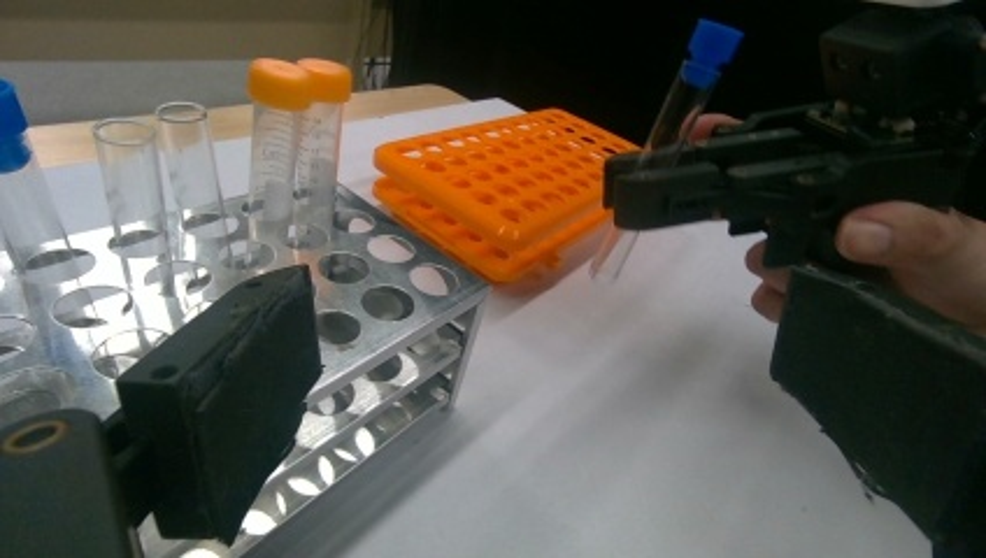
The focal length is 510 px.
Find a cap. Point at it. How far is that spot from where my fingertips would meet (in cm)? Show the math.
Where the fingertips would meet: pixel (537, 287), depth ≈ 11.2 cm
Cap: pixel (277, 82), depth ≈ 17.0 cm
Ahead = object depth - fingertip depth = 17.0 - 11.2 = 5.8 cm
Right of the fingertips ≈ -8.2 cm
Down from the fingertips ≈ -6.8 cm
Distance = √(ahead² + right² + down²) = √(5.8² + (-8.2)² + (-6.8)²) = 12.1 cm
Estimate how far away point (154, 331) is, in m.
0.142
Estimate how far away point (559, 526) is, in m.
0.206
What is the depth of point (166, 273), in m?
0.161
